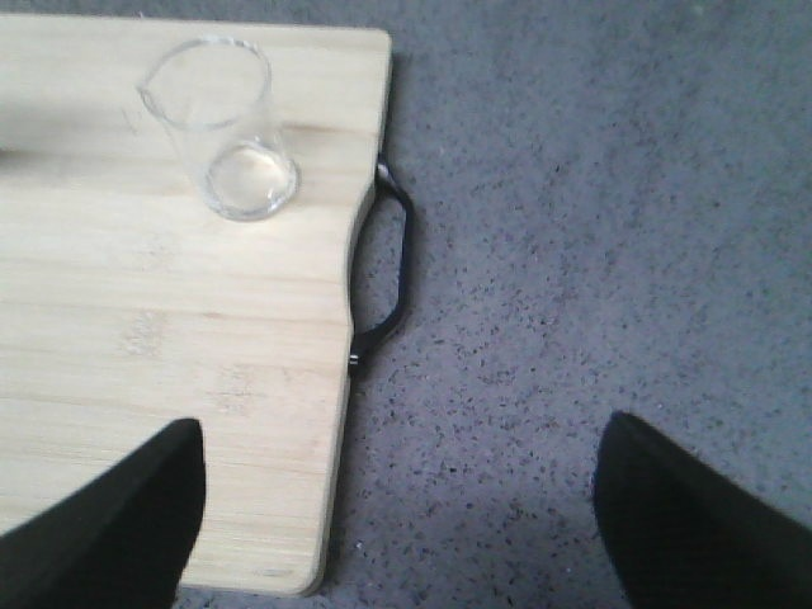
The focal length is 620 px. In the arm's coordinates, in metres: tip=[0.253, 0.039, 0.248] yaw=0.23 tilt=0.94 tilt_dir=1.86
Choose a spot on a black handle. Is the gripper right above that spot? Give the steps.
Black handle: pixel (387, 189)
Spot straight below the gripper: (442, 575)
Gap right in the image ≈ -0.018 m
Gap up in the image ≈ 0.170 m
Image right, in the arm's axes = (cos(yaw), sin(yaw)) = (cos(0.23), sin(0.23)) = (0.974, 0.228)
Image up, in the arm's axes = (-sin(yaw), cos(yaw)) = (-0.228, 0.974)
Move = gap right × image right + gap up × image up = -0.018 × (0.974, 0.228) + 0.170 × (-0.228, 0.974) = (-0.056, 0.161) m
Target = tip + move = (0.253, 0.039) + (-0.056, 0.161) = (0.197, 0.200) m
Distance to move = √((-0.056)² + 0.161²) = 0.170 m
Lined up (within 0.02 m)? 0.170 ≥ 0.02, so no
